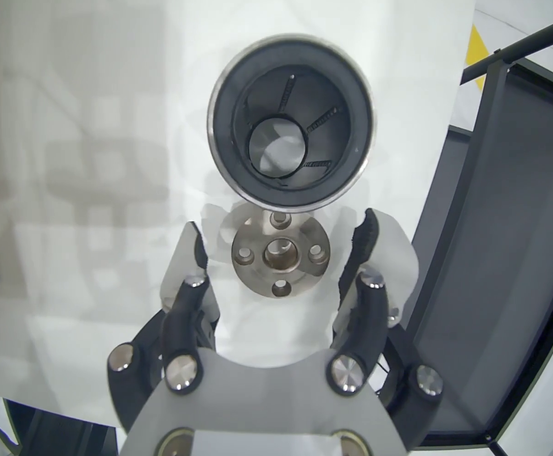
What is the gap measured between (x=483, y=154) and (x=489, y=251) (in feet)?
0.582

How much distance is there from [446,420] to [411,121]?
701 mm

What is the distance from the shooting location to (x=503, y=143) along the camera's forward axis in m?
0.340

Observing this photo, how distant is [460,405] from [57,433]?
3.199 ft

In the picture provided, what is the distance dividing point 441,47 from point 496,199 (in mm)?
381

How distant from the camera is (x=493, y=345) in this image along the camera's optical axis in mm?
434

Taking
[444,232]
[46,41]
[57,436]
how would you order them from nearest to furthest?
[46,41]
[444,232]
[57,436]

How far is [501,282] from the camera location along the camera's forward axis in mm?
401

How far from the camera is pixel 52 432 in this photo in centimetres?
46.7

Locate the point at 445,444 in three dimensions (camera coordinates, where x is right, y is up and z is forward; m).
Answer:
(0.399, -0.511, 0.468)

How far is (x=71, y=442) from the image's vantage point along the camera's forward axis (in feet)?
1.542

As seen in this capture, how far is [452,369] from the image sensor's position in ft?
1.446

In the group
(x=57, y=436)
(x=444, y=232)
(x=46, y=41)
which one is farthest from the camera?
(x=57, y=436)

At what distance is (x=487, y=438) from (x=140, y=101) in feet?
3.027

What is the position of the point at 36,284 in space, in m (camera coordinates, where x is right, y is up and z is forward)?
(-0.178, -0.042, 0.149)

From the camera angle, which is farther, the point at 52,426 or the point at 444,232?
the point at 52,426

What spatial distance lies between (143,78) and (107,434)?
0.908 metres

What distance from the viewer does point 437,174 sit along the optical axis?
683 millimetres

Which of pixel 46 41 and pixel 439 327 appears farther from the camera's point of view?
pixel 439 327

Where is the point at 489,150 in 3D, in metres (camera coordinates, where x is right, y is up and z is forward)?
(0.356, 0.129, 0.341)

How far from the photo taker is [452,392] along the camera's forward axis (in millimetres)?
458

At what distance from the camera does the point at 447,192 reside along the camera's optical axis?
0.694 metres

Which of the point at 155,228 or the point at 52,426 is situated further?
the point at 52,426
